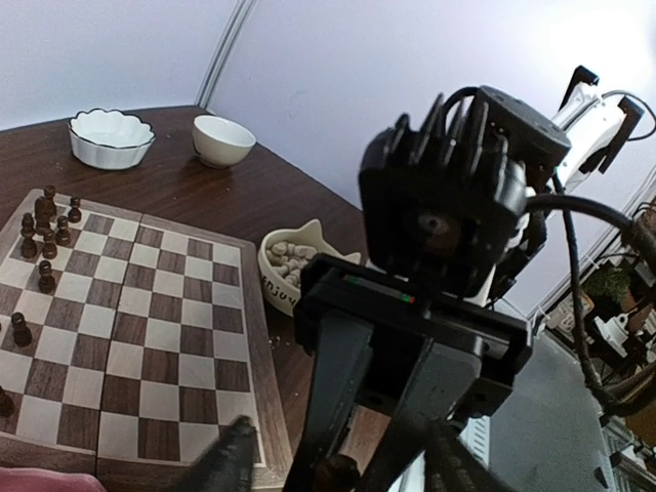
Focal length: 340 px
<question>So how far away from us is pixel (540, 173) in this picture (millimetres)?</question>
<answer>145 mm</answer>
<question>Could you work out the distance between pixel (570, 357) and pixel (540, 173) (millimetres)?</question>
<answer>828 mm</answer>
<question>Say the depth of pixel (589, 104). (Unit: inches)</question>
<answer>10.3 in</answer>
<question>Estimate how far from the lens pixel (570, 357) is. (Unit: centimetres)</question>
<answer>72.9 cm</answer>
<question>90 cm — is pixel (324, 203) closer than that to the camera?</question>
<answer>yes</answer>
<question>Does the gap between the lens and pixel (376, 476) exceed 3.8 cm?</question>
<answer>yes</answer>
